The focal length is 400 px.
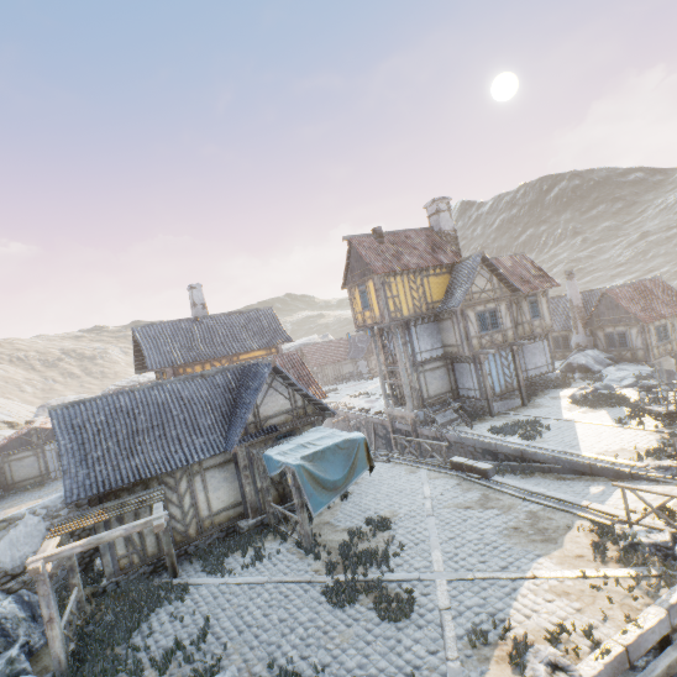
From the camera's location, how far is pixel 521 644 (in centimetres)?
798

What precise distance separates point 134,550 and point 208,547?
102 inches

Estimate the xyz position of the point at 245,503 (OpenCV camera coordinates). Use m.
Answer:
(-3.76, 6.62, 15.68)

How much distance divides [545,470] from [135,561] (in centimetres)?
1670

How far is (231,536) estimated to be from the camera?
50.1 feet

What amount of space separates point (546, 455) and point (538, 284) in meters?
14.8

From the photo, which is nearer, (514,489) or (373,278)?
(514,489)

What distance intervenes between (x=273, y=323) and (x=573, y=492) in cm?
2128

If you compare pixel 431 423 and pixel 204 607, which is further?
pixel 431 423

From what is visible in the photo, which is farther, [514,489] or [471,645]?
[514,489]

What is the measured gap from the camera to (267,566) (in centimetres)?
1277

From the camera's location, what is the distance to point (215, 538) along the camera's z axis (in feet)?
48.9

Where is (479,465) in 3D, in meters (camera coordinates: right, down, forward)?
(5.69, 5.14, 16.27)

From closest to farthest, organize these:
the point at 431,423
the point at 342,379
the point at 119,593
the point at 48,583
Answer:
the point at 48,583
the point at 119,593
the point at 431,423
the point at 342,379

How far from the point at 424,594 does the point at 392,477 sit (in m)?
7.96

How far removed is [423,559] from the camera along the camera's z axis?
1169 centimetres

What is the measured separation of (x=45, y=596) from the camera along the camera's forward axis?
30.6 feet

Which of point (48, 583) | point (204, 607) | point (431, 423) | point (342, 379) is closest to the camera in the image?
point (48, 583)

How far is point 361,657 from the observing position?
28.1 ft

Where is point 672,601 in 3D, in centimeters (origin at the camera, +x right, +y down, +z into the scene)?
(699, 552, 860)

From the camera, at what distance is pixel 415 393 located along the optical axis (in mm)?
25714

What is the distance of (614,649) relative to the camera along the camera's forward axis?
25.3 ft

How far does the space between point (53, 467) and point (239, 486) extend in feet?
80.5
